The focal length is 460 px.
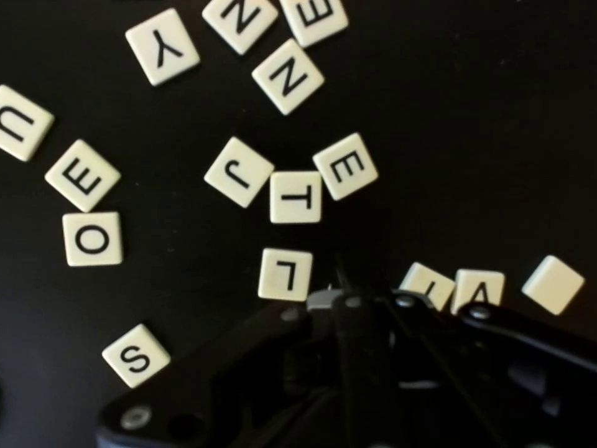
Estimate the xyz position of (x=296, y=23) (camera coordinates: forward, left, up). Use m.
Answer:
(0.156, 0.001, 0.068)

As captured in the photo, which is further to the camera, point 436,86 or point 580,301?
point 580,301

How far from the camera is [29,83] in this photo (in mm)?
148

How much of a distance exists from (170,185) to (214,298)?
0.045 m

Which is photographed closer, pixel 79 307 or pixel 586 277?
pixel 79 307

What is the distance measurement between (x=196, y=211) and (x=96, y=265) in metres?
0.042

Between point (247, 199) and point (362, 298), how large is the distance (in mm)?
58

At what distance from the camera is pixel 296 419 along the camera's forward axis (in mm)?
87

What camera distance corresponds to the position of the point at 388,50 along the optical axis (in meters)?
0.164

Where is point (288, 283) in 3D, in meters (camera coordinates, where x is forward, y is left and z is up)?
(0.174, 0.004, -0.023)

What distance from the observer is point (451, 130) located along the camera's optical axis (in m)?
0.173

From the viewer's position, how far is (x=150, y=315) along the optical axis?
6.66 inches

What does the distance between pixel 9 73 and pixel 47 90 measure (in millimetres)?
13

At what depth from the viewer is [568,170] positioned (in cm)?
18.3

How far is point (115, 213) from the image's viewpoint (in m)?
0.160

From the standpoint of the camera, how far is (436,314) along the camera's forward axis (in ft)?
0.410
